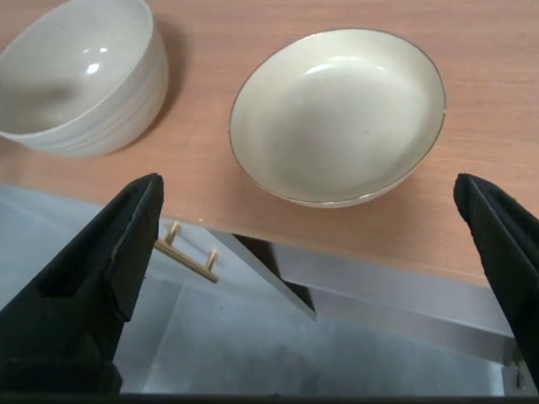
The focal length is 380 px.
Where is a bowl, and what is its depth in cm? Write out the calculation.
Location: (337, 116)
Edge pixels: (231, 118), (443, 118)
Span in pixels = 443 − 231 = 212 px
Real span ≈ 15.2 cm
Distance = focal length × real span ÷ span in pixels = 380 × 15.2 ÷ 212 = 27.2 cm
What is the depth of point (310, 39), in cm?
30.5
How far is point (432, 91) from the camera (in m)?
0.268
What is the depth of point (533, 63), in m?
0.282
